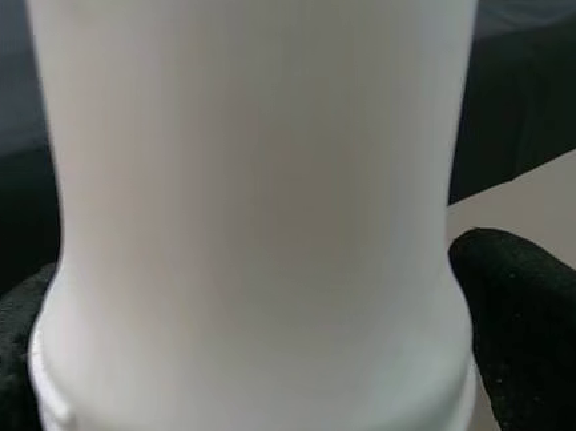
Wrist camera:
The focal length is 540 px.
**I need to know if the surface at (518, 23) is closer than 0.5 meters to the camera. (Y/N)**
Y.

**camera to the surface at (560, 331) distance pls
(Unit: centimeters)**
Depth: 7.1 centimeters.

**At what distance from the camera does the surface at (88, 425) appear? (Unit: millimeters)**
It's about 59 millimeters away.

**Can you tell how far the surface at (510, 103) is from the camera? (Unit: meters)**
0.346 meters, roughly.

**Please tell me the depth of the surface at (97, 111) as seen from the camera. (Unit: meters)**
Roughly 0.060 meters.

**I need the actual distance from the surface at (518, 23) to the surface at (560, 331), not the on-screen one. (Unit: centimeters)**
They're about 32.8 centimeters apart.

